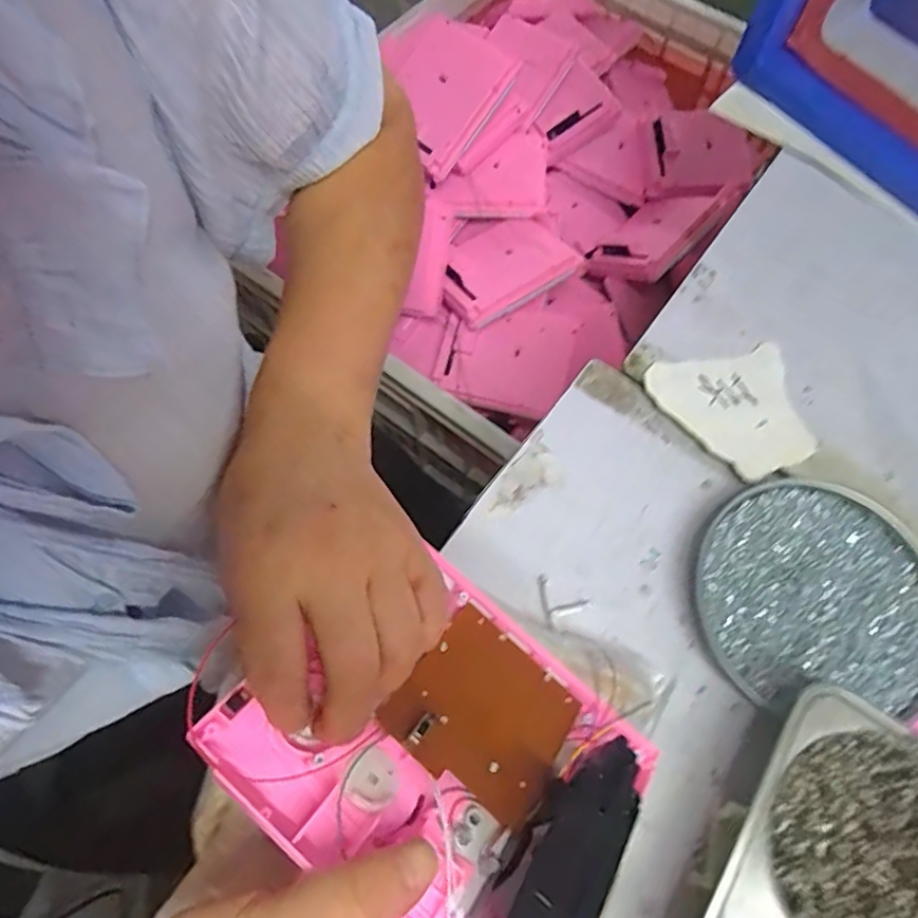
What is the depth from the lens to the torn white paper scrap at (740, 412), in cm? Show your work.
Edges: (705, 359), (755, 482)
True size across the line of sight ~ 8.7 cm
Size in the image = sqrt((755 - 705)**2 + (482 - 359)**2) = 133 px
Focal length ~ 610 px
Depth = focal length * true size / size in the image = 610 * 8.7 / 133 = 39.9 cm
